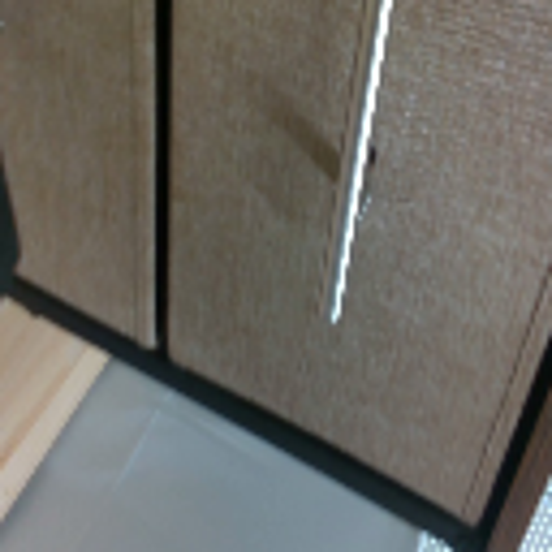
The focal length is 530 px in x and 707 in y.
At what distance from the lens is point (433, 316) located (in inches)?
10.58

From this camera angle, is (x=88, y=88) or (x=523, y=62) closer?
(x=523, y=62)

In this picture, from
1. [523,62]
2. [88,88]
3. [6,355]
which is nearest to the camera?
[523,62]

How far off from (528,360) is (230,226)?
6.34 inches

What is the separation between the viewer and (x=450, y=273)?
25.8cm

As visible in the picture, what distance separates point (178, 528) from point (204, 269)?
45.4 centimetres

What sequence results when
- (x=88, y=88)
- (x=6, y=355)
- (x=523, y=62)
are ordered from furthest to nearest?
(x=6, y=355), (x=88, y=88), (x=523, y=62)

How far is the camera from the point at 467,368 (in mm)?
271

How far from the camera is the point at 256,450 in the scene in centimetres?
80.6

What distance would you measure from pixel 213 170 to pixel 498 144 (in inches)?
5.67

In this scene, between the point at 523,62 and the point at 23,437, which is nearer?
the point at 523,62

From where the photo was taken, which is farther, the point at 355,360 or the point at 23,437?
the point at 23,437

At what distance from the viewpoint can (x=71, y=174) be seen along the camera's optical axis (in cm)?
32.6

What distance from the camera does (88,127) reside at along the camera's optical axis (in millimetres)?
311

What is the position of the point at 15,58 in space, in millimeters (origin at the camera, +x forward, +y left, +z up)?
(311, 151, 94)

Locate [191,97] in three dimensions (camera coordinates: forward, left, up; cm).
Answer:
(28.3, 4.5, 7.0)

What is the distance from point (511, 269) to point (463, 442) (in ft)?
0.263

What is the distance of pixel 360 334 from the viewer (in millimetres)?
290

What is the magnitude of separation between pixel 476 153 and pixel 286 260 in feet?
0.350

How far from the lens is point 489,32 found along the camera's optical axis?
0.219 metres

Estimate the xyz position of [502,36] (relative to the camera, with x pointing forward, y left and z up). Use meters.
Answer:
(0.217, -0.091, 0.072)

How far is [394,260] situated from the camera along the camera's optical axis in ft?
0.876

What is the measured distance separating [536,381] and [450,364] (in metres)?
0.040
